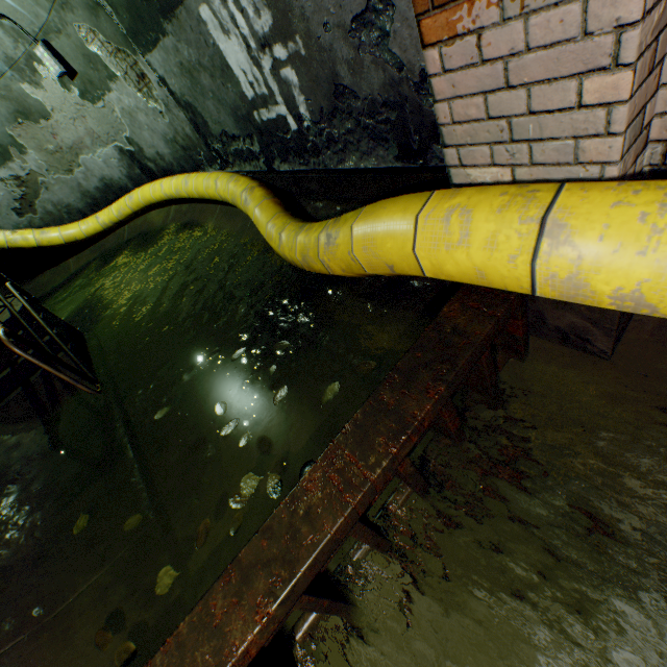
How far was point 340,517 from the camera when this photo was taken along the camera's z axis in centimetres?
115

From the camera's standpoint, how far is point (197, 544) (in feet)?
6.14

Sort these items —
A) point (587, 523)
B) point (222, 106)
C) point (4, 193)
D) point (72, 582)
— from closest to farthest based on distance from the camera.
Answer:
point (587, 523)
point (72, 582)
point (222, 106)
point (4, 193)

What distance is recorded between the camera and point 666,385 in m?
1.46

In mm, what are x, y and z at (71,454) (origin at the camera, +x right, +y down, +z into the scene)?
(-2453, 1136, 3121)

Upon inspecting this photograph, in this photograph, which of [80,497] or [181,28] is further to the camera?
[181,28]

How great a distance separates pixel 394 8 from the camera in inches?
73.6

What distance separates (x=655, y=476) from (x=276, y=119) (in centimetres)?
387

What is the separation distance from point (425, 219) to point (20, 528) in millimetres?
3648

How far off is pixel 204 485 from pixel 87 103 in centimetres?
708

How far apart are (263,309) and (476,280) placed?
7.85ft

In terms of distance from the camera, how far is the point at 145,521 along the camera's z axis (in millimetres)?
2299

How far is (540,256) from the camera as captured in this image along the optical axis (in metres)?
1.11

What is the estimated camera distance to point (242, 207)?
4.14 meters

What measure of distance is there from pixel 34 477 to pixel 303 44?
14.0ft

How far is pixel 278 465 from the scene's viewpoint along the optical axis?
228 centimetres

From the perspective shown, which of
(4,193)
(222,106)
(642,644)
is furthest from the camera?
(4,193)

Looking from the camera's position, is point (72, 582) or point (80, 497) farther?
point (80, 497)

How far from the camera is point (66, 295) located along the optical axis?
23.2ft

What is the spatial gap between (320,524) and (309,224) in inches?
85.9

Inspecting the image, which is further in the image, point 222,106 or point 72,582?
point 222,106

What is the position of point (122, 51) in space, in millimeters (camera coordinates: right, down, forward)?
(-2820, -3768, 4457)

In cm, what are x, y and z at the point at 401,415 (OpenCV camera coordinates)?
(26, 32, 129)
